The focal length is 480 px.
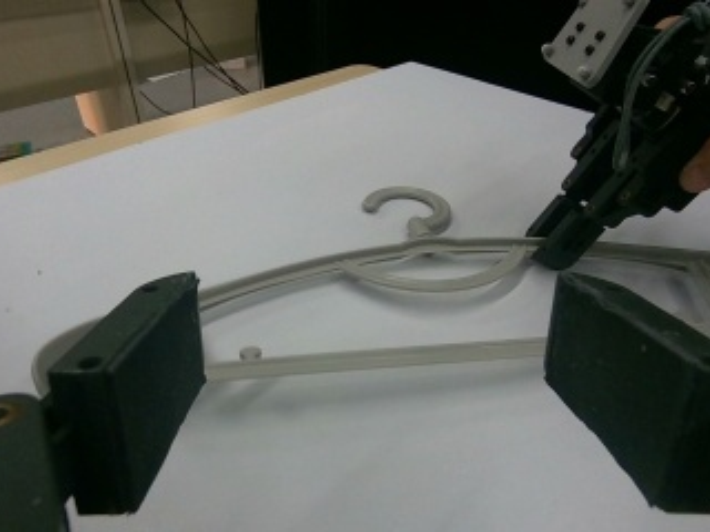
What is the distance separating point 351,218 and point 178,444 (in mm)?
203

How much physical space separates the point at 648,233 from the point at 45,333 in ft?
1.310

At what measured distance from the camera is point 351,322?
27.2 cm

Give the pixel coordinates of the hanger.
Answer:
(356, 360)

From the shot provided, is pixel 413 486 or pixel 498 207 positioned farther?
pixel 498 207

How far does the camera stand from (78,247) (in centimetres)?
31.7

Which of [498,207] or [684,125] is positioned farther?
[498,207]

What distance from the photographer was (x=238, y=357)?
0.813 feet

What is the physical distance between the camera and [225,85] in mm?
1769

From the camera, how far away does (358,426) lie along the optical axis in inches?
8.67

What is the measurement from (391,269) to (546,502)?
15.9 cm

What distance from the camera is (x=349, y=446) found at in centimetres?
21.2

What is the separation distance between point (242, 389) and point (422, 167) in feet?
0.878

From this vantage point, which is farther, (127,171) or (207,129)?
(207,129)

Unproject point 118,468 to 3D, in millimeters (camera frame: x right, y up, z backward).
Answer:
(-34, -29, -67)

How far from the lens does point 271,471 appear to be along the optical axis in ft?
0.661

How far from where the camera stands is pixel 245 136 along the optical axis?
0.466m

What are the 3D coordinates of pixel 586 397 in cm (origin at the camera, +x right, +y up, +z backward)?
(4.3, -2.4, -9.0)
